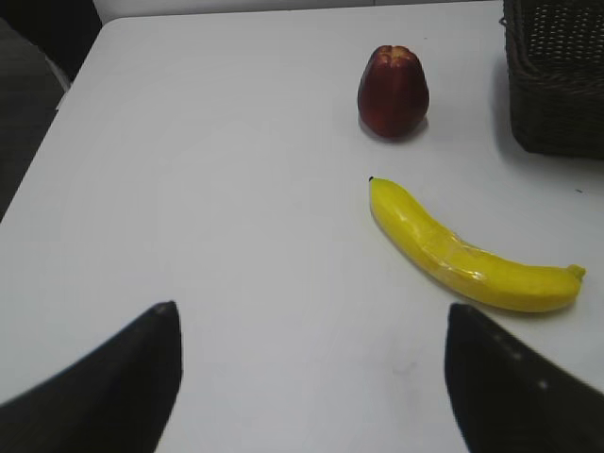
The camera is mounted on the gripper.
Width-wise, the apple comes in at 0.072 meters.
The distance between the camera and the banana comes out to 0.365 meters.
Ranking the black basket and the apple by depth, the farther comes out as the apple.
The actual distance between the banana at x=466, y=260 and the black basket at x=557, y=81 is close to 0.174 meters.
